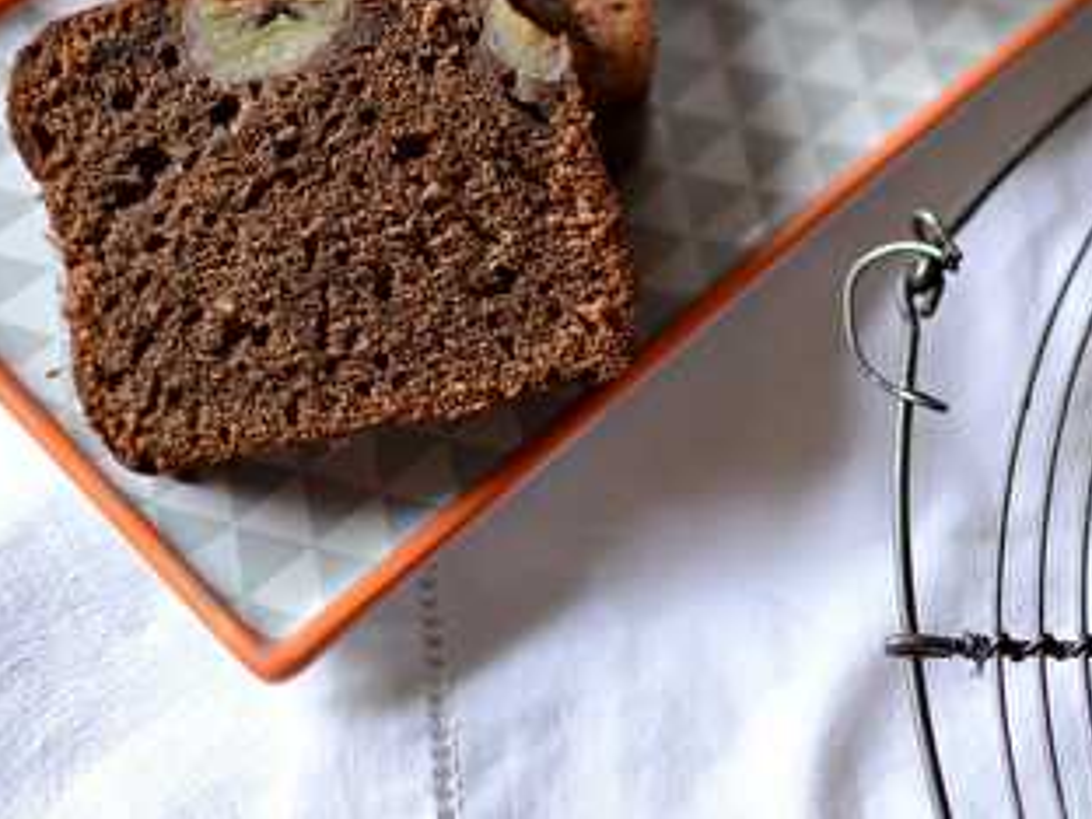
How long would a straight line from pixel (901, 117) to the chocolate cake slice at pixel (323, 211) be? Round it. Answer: 10 cm
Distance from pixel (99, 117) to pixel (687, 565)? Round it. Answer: 12 cm
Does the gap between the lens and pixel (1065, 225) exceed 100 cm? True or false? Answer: false
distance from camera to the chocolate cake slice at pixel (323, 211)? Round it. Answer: 45 cm
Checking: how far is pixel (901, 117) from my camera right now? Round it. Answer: 49 cm
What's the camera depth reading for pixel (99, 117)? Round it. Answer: 45 cm
